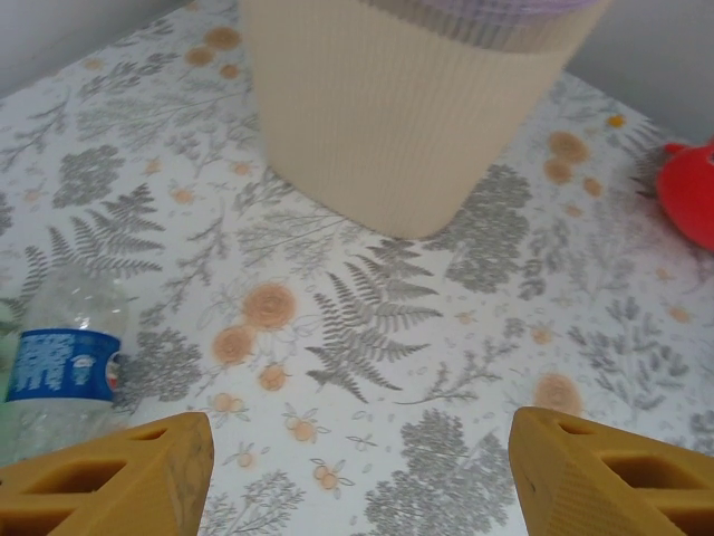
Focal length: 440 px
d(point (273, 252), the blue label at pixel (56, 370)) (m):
0.174
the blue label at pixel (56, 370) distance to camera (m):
0.254
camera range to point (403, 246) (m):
0.390
